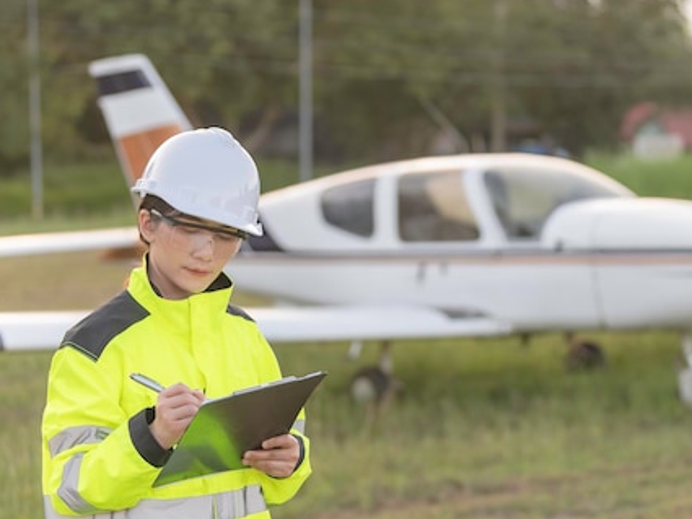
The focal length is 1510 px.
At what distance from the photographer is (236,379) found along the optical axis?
2852 mm

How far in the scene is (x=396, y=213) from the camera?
10771 mm

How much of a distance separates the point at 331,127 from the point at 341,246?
44720 millimetres

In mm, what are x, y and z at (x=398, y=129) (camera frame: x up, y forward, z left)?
(4583, 52854, -1832)

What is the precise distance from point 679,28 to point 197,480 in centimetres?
5221

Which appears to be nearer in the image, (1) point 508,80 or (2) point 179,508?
(2) point 179,508

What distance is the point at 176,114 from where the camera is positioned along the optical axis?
11.8 metres

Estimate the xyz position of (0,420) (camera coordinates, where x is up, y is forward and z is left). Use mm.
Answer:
(-975, 9208, 2087)

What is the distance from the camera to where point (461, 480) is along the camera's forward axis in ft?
26.1

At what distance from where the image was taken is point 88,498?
266cm

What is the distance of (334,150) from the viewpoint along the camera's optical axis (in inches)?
2333

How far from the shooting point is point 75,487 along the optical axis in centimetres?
268

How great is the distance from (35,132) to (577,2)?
21.8 metres

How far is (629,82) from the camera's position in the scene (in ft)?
170

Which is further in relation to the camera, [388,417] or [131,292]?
[388,417]

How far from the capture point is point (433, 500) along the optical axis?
25.0 ft

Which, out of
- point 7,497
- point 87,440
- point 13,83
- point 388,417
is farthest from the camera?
point 13,83

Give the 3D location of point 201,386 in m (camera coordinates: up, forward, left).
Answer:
(-0.23, 2.79, 0.27)

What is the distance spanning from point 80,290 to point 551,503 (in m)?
11.0

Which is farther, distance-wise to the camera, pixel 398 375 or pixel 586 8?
pixel 586 8

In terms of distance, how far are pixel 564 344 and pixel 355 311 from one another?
113 inches

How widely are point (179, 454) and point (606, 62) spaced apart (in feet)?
166

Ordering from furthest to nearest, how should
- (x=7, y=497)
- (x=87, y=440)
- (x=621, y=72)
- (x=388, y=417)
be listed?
(x=621, y=72), (x=388, y=417), (x=7, y=497), (x=87, y=440)
